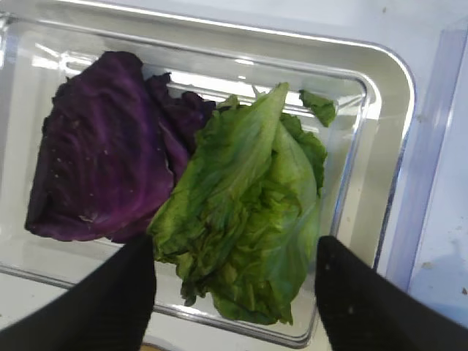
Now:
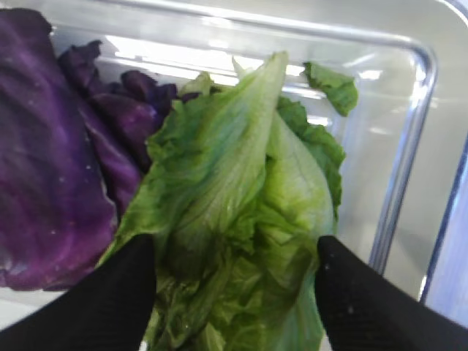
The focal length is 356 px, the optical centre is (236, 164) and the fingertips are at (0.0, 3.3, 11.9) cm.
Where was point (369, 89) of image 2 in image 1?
[342, 109]
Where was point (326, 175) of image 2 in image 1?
[313, 165]
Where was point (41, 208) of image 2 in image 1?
[127, 174]
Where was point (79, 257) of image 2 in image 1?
[145, 208]
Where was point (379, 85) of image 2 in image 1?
[349, 106]
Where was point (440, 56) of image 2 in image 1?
[382, 88]
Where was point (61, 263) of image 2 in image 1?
[133, 213]
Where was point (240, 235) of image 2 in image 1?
[253, 197]
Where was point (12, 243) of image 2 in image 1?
[103, 197]
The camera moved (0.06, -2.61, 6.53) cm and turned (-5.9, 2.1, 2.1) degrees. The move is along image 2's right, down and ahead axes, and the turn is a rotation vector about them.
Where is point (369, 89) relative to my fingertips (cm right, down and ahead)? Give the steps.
In image 1: (342, 109)
Lens distortion: small
With the camera's turn undone = (342, 109) rotated by (5.9, -2.1, -2.1) degrees = (327, 68)
Disparity in x = 327 - 369 = -42 px
Pixels from centre = 327 - 236 = 91 px
Depth = (focal length · move right - pixels from centre · move ahead) / disparity = (356 · 0.06 - 91 · 6.53) / (-42) = (21.36 - 594.23) / (-42) = -572.87 / (-42) = 13.6 cm
Right of the camera = (x - centre x) · depth / focal length = (369 - 236) · 13.6 / 356 = 5.1 cm
Down from the camera = (y - centre y) · depth / focal length = (89 - 164) · 13.6 / 356 = -2.9 cm
From the fingertips = (right, down, depth) - fingertips = (5.1, -2.9, 13.6) - (0.0, 3.3, 11.9) = (5.1, -6.2, 1.7) cm
Between the fingers? no
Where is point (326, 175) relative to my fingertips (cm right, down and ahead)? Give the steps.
In image 1: (313, 165)
Lens distortion: small
With the camera's turn undone = (313, 165) rotated by (5.9, -2.1, -2.1) degrees = (299, 126)
Disparity in y = 126 - 175 = -49 px
Pixels from centre = 126 - 164 = -38 px
Depth = (focal length · move down - pixels from centre · move ahead) / disparity = (356 · (-2.61) - (-38) · 6.53) / (-49) = (-929.16 - (-248.14)) / (-49) = -681.02 / (-49) = 13.9 cm
Right of the camera = (x - centre x) · depth / focal length = (326 - 236) · 13.9 / 356 = 3.5 cm
Down from the camera = (y - centre y) · depth / focal length = (175 - 164) · 13.9 / 356 = 0.4 cm
From the fingertips = (right, down, depth) - fingertips = (3.5, 0.4, 13.9) - (0.0, 3.3, 11.9) = (3.5, -2.9, 2.0) cm
Between the fingers? no
